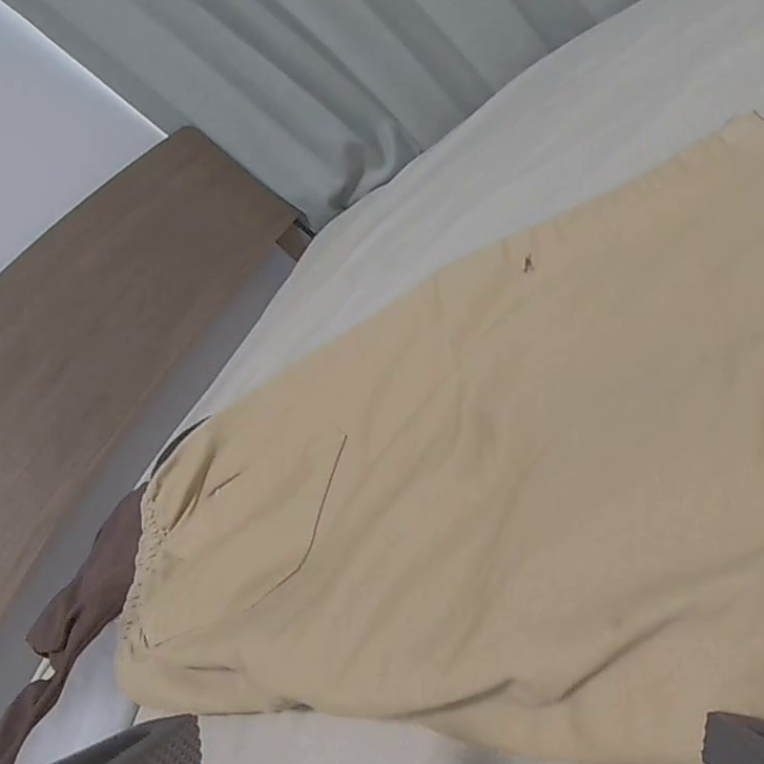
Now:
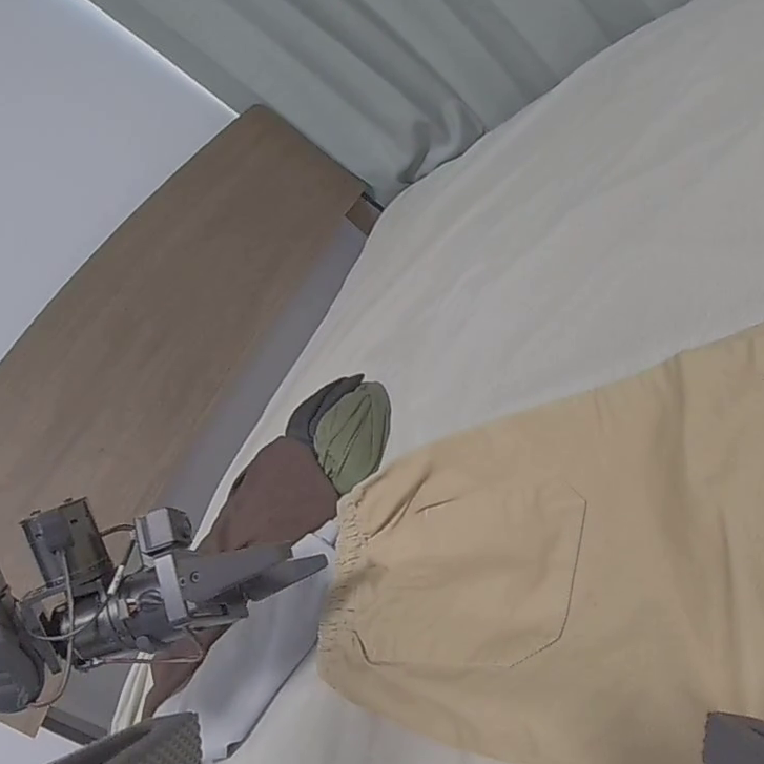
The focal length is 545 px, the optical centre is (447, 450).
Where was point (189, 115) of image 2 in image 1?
[118, 137]
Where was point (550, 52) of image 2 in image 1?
[486, 64]
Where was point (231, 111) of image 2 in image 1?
[160, 133]
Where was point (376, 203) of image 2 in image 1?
[308, 230]
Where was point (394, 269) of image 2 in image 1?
[303, 296]
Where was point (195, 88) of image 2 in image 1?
[127, 110]
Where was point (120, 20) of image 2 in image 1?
[52, 37]
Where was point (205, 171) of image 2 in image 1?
[124, 194]
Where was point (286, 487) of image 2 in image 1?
[128, 544]
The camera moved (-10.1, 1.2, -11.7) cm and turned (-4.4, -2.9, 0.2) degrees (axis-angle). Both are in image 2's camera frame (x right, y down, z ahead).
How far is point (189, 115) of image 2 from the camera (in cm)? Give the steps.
Same point in image 1: (118, 137)
Lens distortion: too large to triangulate
Depth ≈ 120.0 cm
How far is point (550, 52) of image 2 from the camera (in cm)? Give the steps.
Same point in image 1: (486, 64)
Lens distortion: too large to triangulate
Depth ≈ 100.4 cm
